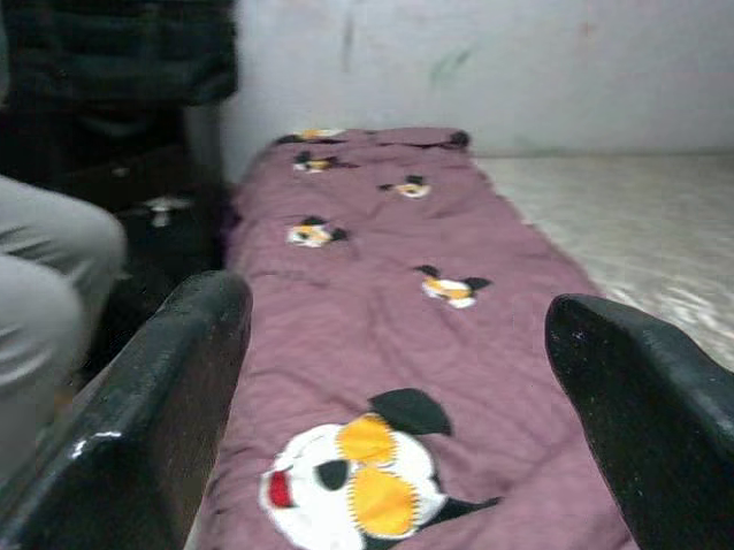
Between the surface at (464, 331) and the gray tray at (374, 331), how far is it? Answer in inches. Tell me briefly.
I don't see a gray tray.
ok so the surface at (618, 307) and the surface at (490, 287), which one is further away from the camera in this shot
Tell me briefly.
Probably the surface at (490, 287).
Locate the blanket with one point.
(390, 334)
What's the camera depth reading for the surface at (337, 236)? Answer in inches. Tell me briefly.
Estimated at 37.4 inches.
